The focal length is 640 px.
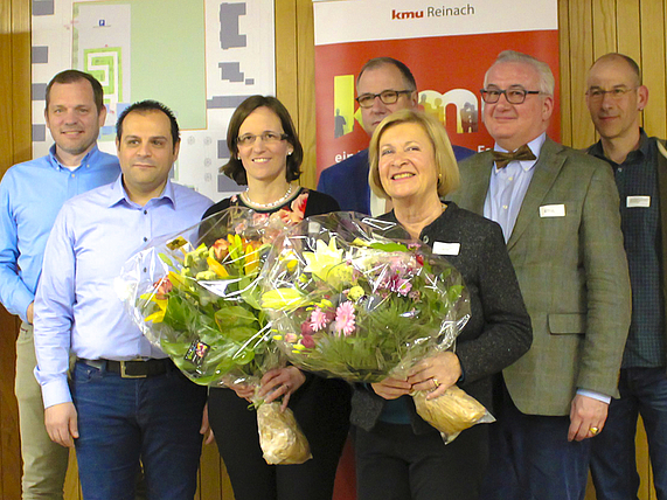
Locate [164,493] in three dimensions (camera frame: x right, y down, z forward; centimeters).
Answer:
(-58, 83, 220)

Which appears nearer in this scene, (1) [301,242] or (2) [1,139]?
(1) [301,242]

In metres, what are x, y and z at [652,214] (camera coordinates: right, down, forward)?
(1.23, -0.14, 2.45)

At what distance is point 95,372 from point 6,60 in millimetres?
2267

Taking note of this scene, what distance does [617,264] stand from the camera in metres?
2.04

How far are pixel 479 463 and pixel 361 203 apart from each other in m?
1.49

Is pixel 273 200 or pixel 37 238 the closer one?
pixel 273 200

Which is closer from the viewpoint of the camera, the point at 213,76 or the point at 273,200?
the point at 273,200

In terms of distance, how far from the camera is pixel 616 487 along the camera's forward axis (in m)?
2.57

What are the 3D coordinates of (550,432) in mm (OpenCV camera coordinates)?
(713, 600, 2093)

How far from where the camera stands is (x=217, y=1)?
343cm

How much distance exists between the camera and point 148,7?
3.45m

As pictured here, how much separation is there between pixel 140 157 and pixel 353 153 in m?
1.25

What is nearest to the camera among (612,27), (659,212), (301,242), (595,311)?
(301,242)

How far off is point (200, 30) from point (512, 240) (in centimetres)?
217

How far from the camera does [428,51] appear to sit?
10.4 ft

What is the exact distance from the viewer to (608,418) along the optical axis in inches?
99.1

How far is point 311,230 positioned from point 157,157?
1.01 meters

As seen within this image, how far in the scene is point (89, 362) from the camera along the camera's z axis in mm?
2224

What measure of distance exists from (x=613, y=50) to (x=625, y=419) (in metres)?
1.80

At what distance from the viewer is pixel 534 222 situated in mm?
2113

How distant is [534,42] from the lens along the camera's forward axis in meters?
3.08

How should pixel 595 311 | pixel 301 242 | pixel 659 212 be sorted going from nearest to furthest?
pixel 301 242 → pixel 595 311 → pixel 659 212
